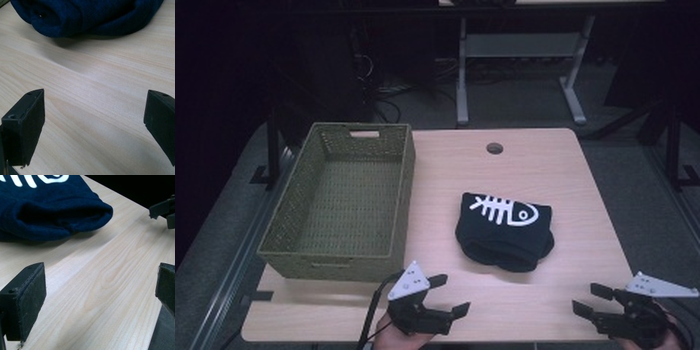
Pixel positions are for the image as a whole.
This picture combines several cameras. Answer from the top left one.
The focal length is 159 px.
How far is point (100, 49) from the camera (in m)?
0.188
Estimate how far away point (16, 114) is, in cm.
6.6
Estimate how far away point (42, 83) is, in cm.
18.1
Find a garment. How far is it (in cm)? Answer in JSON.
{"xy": [89, 17], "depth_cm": 16.9}
